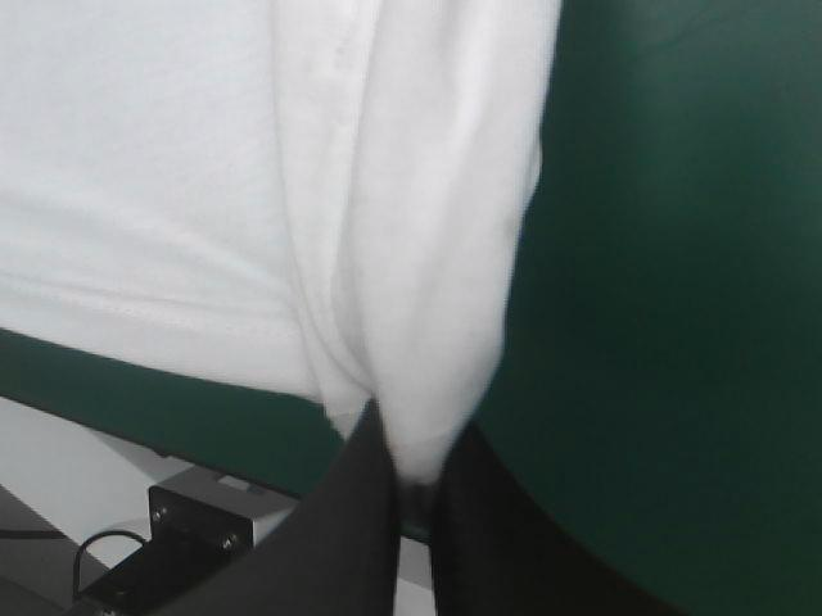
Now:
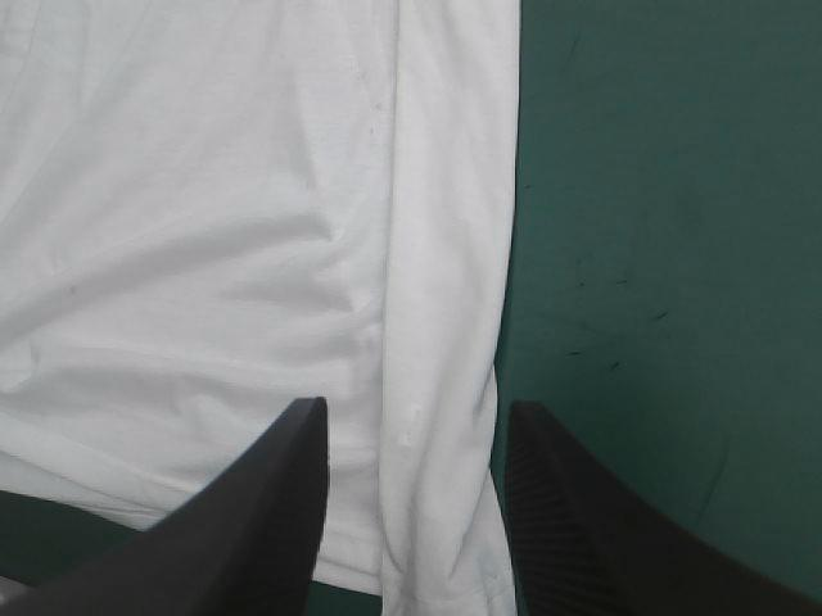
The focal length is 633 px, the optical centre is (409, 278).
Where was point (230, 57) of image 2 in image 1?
out of view
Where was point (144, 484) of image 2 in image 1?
[27, 283]
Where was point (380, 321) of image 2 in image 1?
out of view
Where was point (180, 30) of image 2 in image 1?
out of view
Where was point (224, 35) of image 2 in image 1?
out of view
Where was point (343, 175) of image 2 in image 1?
out of view
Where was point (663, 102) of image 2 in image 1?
out of view
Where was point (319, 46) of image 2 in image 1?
out of view
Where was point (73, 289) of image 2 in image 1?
out of view
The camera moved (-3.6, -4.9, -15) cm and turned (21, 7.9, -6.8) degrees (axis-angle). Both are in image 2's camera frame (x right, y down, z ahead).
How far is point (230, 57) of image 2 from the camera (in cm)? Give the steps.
Same point in image 1: out of view, so can't triangulate
Estimated depth ≈ 39.1 cm
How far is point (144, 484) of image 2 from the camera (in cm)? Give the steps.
Same point in image 1: (27, 283)
Lens distortion: small
With the camera's turn undone = (27, 283) rotated by (-21, -7.9, 6.8) degrees = (-147, 479)
Shift in x = -147 − 144 = -291 px
Pixels from centre = -147 − 409 = -556 px
Depth = (focal length × move right − pixels from centre × move ahead) ÷ shift = (633 × (-3.6) − (-556) × (-15)) ÷ (-291) = (-2278.8 − 8340) ÷ (-291) = -10618.8 ÷ (-291) = 36.5 cm
